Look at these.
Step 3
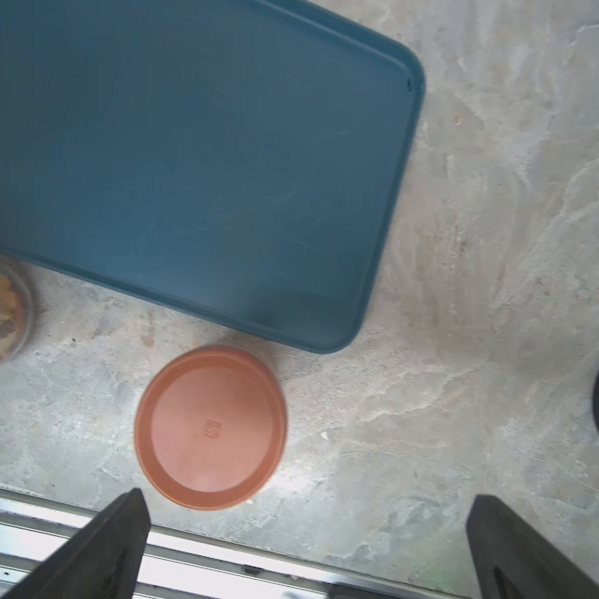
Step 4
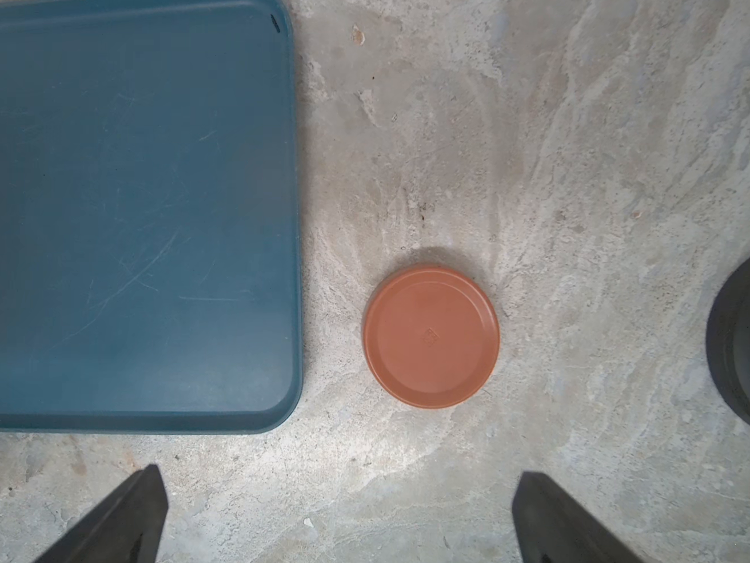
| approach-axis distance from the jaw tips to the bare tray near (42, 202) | 19.5 centimeters |
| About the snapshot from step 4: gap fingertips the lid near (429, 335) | 15.0 centimeters |
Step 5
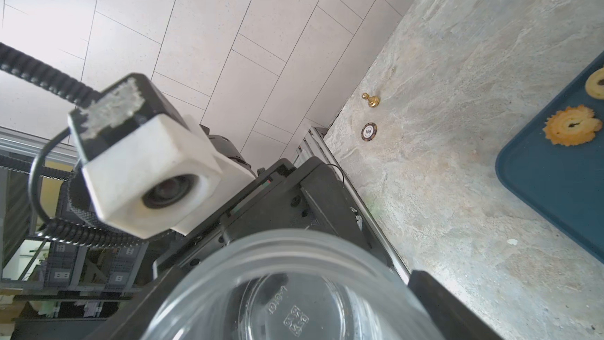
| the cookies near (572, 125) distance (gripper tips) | 35.0 centimeters |
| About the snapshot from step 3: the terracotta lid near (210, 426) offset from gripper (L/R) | Left 5.4 centimeters |
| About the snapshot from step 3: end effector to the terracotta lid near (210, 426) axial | 7.9 centimeters |
